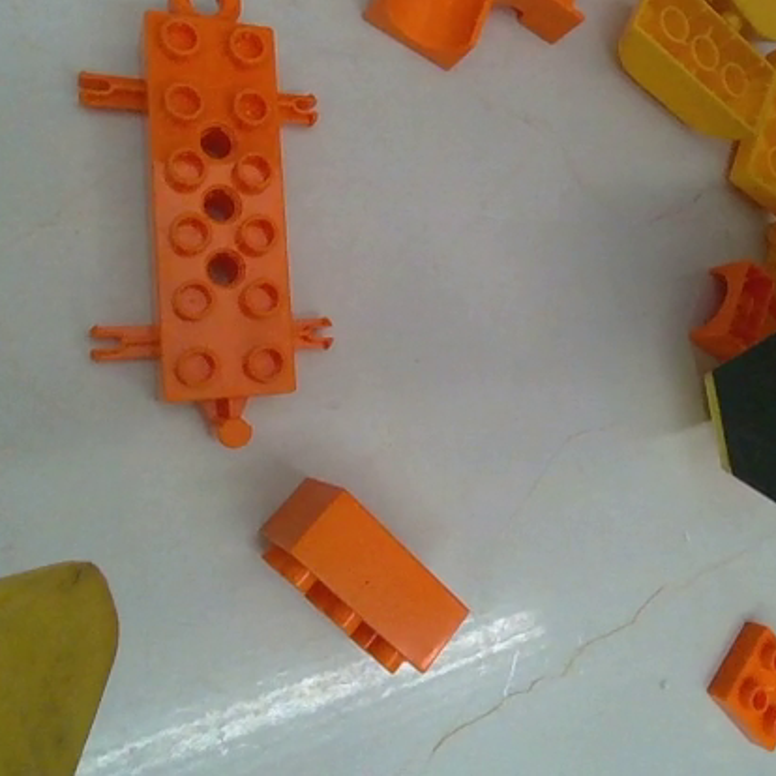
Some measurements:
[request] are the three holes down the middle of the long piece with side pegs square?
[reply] no, they're round
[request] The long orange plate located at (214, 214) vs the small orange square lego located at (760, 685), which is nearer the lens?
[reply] The long orange plate
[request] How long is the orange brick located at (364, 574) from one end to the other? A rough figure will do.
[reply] Around 55 millimeters
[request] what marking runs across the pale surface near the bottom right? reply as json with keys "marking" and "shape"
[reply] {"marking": "thin brownish crack-like line", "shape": "wavy"}
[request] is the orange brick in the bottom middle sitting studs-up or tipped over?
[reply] It's tipped over on its side, with its studs facing the lower left.
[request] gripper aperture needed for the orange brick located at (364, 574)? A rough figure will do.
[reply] Around 26 millimeters
